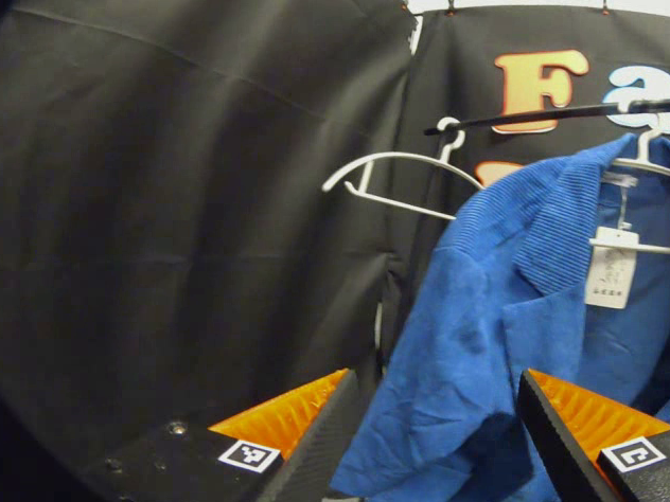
Is the spot at <508, 218> at less than 10 cm from the camera?
1) No
2) Yes
1) No
Could you estimate how much farther the spot at <550, 27> is from the camera than the spot at <554, 225>?
1) 41.7 cm
2) 434.4 cm
3) 199.0 cm
4) 91.1 cm
1) 41.7 cm
How far off is the spot at <581, 100> from whoever took this picture?
1) 62.3 cm
2) 43.4 cm
1) 62.3 cm
I'd like to know which is nearer the camera: the spot at <603, 408> or the spot at <533, 10>.
1) the spot at <603, 408>
2) the spot at <533, 10>
1) the spot at <603, 408>
Camera-to-spot at <360, 78> range?
1) 129.4 cm
2) 190.9 cm
3) 87.7 cm
4) 281.7 cm
3) 87.7 cm
